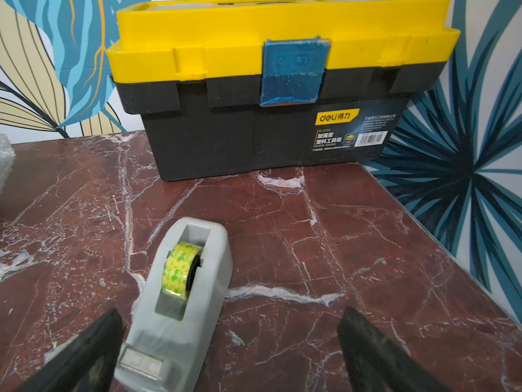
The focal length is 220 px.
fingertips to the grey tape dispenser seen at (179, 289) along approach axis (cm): 4.6
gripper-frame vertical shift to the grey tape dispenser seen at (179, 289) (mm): down 36
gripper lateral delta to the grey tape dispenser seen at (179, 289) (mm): left 36
